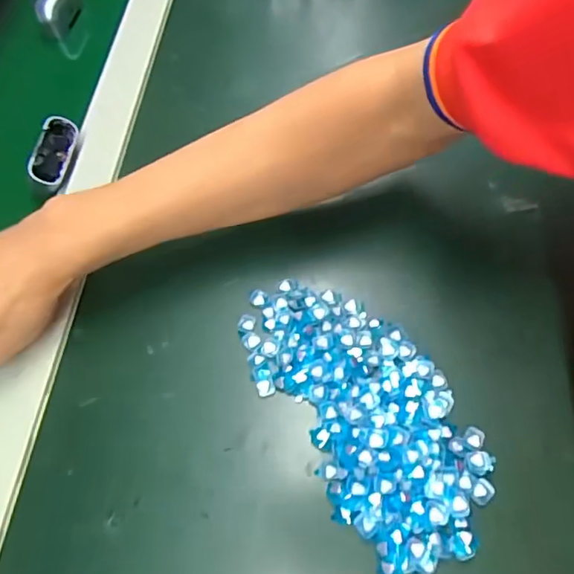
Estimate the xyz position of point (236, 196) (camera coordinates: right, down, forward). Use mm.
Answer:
(-30, -54, 303)

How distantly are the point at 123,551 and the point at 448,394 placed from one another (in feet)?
0.653

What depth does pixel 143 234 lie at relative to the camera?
0.306 meters

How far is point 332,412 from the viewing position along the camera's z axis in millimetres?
289

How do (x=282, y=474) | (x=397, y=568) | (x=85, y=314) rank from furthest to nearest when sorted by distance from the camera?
(x=85, y=314) > (x=282, y=474) > (x=397, y=568)

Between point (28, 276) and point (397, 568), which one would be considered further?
point (28, 276)

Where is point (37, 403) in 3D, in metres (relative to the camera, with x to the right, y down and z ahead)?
(-0.153, 0.072, 0.313)

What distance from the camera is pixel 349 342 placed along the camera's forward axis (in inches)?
12.43

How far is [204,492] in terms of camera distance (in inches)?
11.20

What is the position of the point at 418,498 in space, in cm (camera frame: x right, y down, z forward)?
(6.9, 11.1, 26.7)

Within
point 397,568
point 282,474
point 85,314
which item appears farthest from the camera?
point 85,314

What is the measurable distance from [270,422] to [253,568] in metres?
0.076

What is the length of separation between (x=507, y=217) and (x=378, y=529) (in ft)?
0.746

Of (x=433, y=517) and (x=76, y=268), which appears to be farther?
(x=76, y=268)

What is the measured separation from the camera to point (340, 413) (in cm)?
29.0

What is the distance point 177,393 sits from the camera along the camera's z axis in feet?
1.032

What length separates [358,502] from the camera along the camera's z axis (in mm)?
269

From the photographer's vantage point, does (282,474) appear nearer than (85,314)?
Yes

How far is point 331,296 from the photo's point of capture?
1.092ft

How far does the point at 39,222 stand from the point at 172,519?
7.37 inches

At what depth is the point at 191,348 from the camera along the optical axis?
329 millimetres

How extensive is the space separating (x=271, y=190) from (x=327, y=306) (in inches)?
3.23

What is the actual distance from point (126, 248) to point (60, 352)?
3.20 inches
